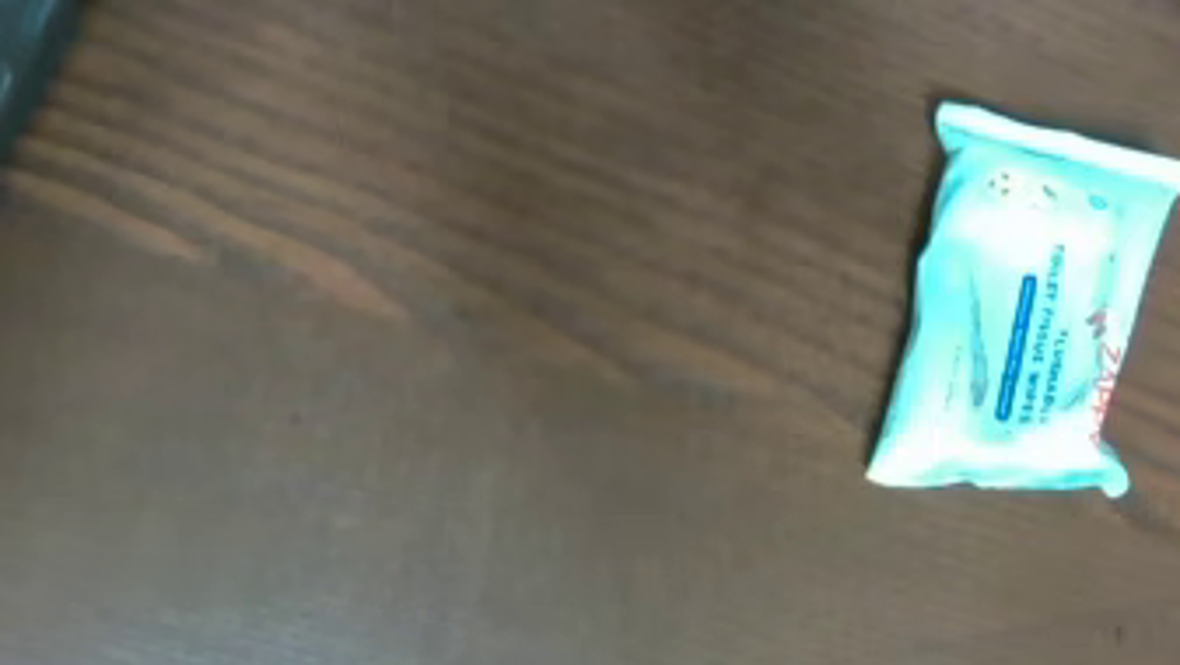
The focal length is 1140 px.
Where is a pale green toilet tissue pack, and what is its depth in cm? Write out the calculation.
Location: (1059, 201)
Opposite edges: (999, 488), (1066, 134)
Span in pixels = √((1066 - 999)² + (488 - 134)²) = 360 px
Physical span ≈ 12.1 cm
Depth = focal length × physical span / span in pixels = 1140 × 12.1 / 360 = 38.3 cm
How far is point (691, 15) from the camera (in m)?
0.378
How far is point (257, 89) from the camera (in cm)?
34.6
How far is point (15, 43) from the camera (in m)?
0.280
